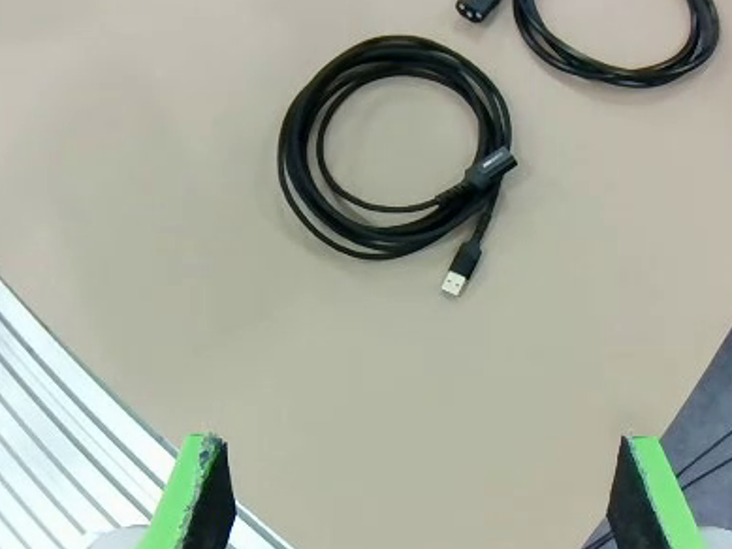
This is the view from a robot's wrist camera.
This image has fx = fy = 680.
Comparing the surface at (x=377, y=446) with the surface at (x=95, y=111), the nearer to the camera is the surface at (x=377, y=446).
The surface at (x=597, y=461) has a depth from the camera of 0.388 m.
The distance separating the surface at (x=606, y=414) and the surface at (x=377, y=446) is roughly 0.144 m.
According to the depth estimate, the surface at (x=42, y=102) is 0.516 m from the camera.
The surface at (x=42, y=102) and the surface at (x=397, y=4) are 0.300 m apart.
